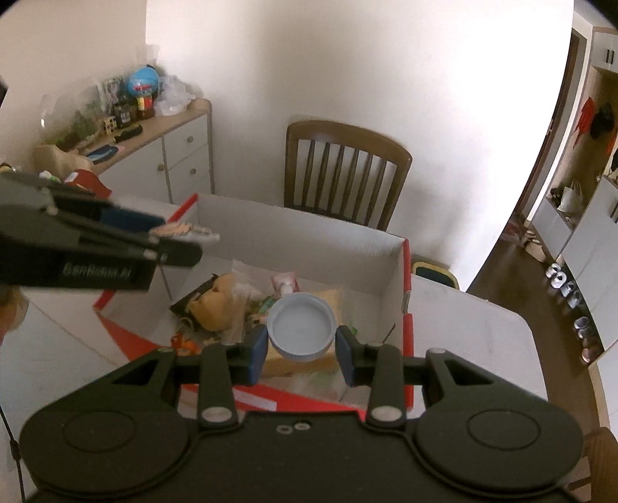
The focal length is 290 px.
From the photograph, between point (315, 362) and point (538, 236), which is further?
point (538, 236)

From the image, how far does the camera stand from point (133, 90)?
2.610 feet

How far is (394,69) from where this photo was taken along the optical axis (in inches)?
29.28

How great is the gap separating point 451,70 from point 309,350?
988 mm

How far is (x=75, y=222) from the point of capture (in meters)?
0.100

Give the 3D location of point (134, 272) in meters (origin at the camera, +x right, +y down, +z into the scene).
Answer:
(-0.075, 0.004, 0.112)

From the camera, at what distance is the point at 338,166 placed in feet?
3.341

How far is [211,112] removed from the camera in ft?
3.268

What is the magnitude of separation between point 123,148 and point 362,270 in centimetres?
72.9

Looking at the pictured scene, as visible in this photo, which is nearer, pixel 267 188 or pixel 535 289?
pixel 267 188

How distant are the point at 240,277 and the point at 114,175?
60.0 cm

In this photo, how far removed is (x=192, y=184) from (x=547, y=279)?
2.556 m

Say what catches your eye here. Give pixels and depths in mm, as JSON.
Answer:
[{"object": "cluttered sideboard", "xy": [155, 151], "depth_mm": 752}, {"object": "white table", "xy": [475, 329], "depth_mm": 365}, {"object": "round pale-blue lid", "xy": [302, 326], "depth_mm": 146}]

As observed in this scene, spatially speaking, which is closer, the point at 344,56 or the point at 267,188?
the point at 344,56

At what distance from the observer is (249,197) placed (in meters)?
1.223

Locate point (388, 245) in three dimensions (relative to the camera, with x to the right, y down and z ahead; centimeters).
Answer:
(10.1, -2.3, 33.0)

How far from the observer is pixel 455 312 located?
38.6 centimetres

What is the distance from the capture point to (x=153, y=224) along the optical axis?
0.192m
